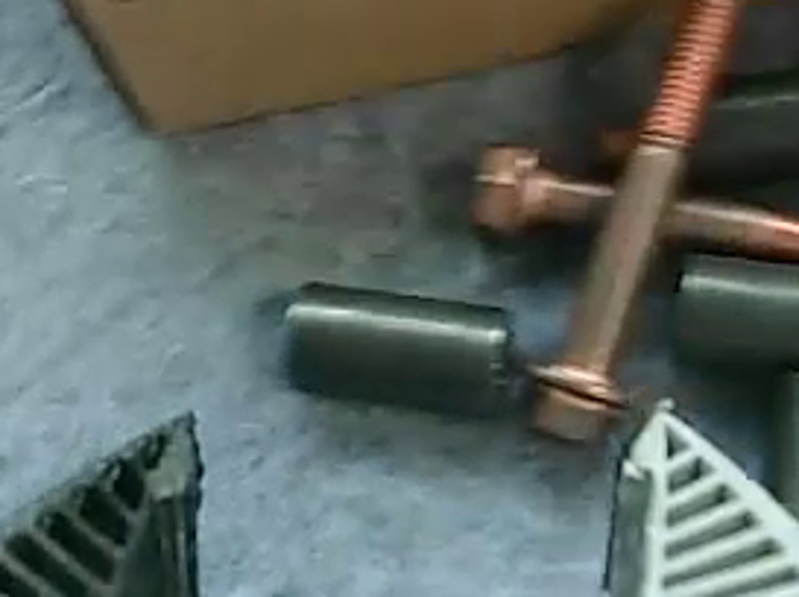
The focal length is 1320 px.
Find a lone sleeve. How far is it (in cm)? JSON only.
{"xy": [396, 349], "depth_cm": 20.2}
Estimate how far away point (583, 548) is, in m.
0.200
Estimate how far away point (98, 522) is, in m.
0.117
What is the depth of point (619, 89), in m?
0.226
